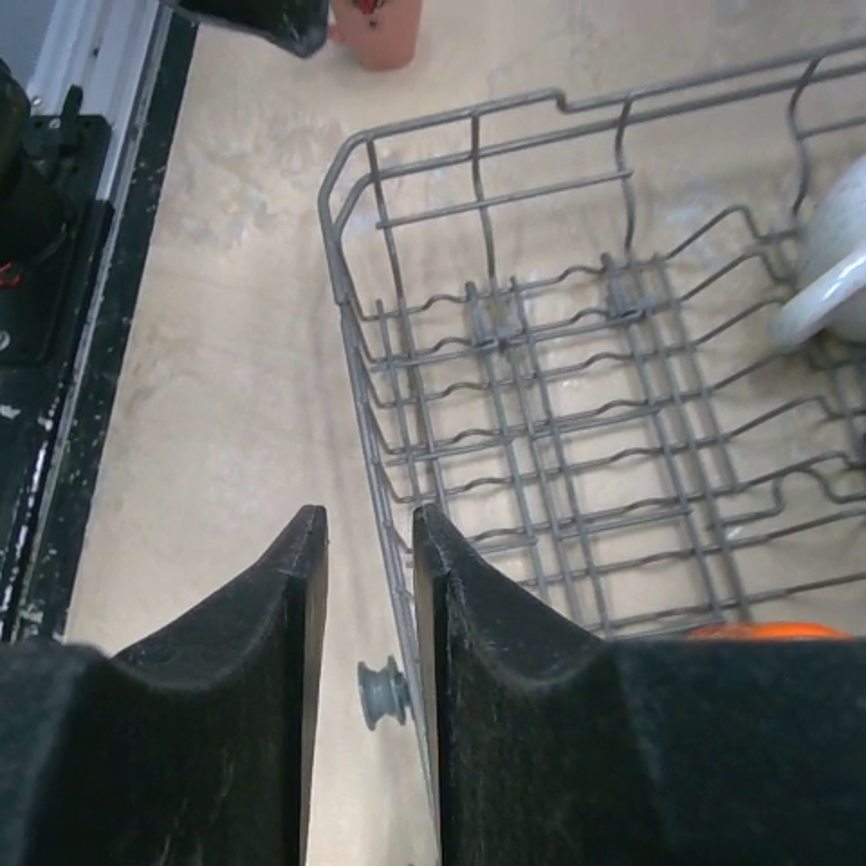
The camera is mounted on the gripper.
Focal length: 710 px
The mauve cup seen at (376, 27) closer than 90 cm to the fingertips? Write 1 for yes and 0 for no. 1
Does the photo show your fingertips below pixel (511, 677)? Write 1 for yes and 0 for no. 0
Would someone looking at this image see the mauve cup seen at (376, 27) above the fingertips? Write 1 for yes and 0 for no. 1
